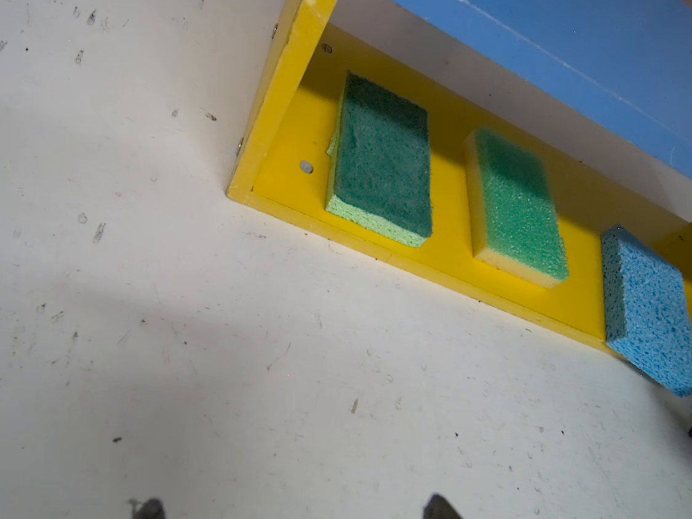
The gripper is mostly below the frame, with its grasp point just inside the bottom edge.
how far forward must the claw go to be level with the green sponge seen at (379, 177)
[mm] 201 mm.
What is the lateral distance, with direction, from the gripper tips to the green sponge seen at (379, 177) in mm? Right 55 mm.
Where does the blue sponge seen at (649, 328) sit laterally compared with the fingertips in mm? Right 273 mm.
fingertips to the blue sponge seen at (649, 328), forward component along the gripper's axis only in mm? 204 mm.
